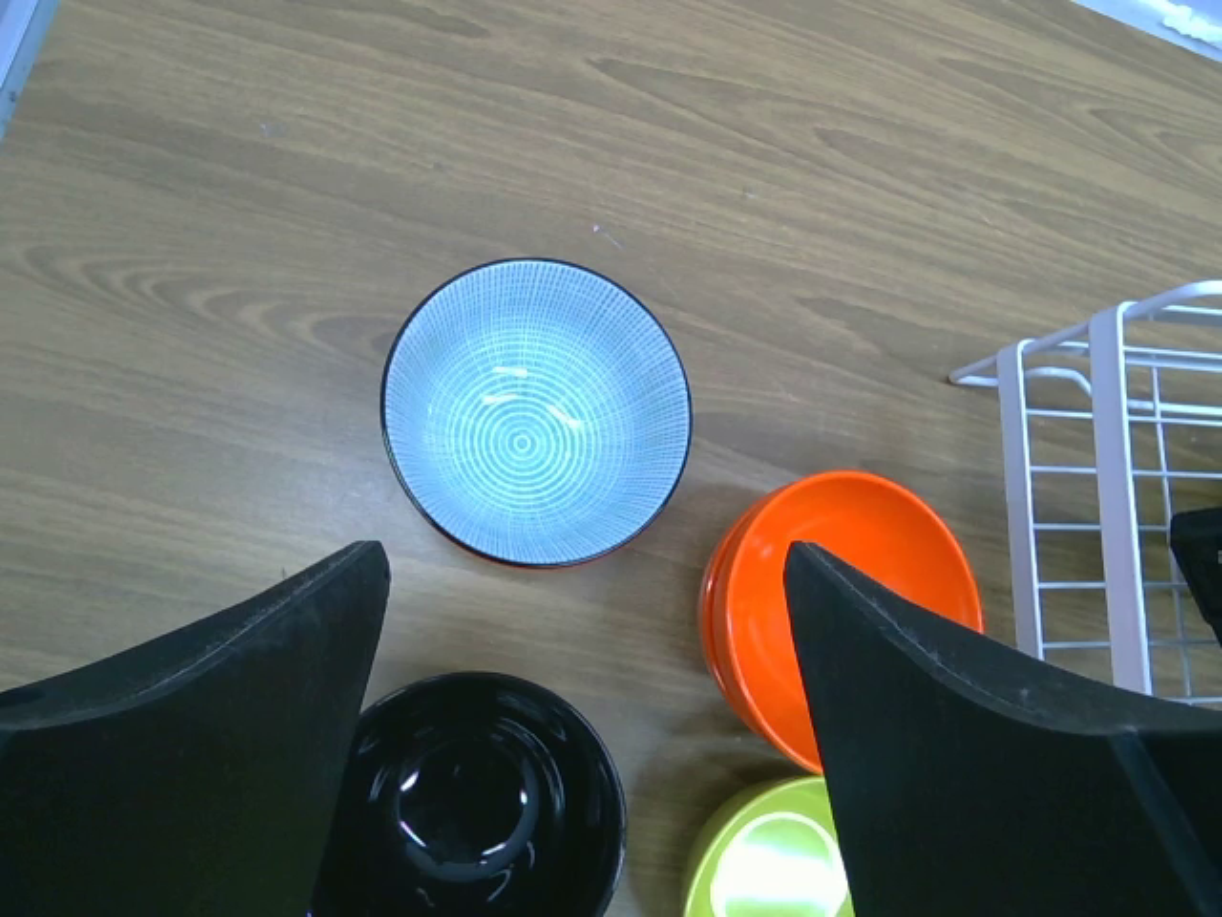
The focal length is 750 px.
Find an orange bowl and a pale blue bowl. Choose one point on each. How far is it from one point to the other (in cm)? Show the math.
Orange bowl: pixel (854, 514), depth ≈ 29.9 cm
Pale blue bowl: pixel (537, 402), depth ≈ 30.2 cm
Difference in the image plane ≈ 13.5 cm
Depth difference = 30.2 - 29.9 = 0.3 cm
Straight-line distance = sqrt(difference in the image plane^2 + depth difference^2) = sqrt(13.5^2 + 0.3^2) = 13.5 cm
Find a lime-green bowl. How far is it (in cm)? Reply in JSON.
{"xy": [766, 854], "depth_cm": 32.5}
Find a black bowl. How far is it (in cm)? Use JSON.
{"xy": [482, 797], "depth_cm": 29.9}
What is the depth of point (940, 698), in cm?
8.0
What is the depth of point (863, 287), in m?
0.382
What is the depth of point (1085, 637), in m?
0.380
